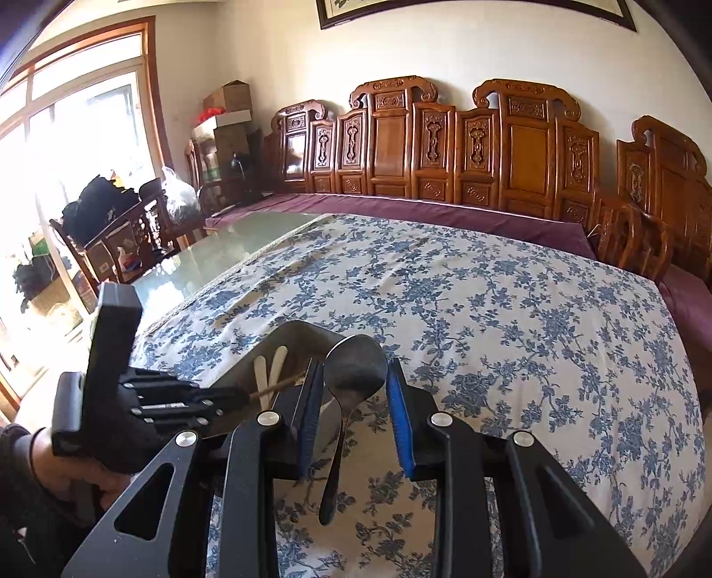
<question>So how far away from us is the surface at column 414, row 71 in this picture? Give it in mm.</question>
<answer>1036 millimetres.</answer>
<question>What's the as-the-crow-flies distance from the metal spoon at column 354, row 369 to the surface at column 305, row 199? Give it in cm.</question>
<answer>159.0 centimetres.</answer>
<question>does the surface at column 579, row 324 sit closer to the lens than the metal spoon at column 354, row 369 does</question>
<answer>Nope.</answer>
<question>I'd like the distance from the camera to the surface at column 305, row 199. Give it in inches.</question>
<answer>61.0 inches.</answer>
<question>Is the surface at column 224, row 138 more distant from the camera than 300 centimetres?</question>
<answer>Nope.</answer>
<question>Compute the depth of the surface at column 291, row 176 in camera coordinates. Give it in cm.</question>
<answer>175.4 centimetres.</answer>
